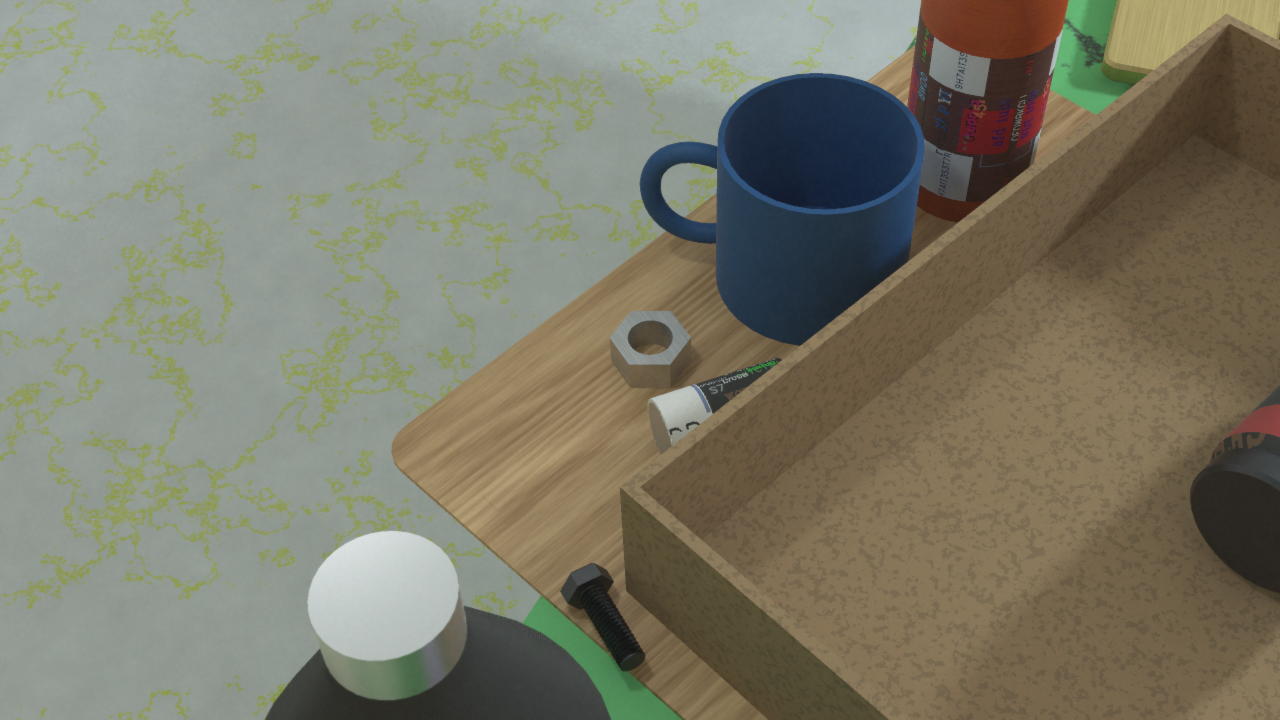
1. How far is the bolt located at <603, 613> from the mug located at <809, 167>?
25.8 cm
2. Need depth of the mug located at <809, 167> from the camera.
80.0 cm
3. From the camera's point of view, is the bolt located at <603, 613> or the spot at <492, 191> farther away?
the spot at <492, 191>
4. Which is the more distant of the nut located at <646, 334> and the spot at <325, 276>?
the spot at <325, 276>
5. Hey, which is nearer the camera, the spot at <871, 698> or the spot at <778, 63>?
the spot at <871, 698>
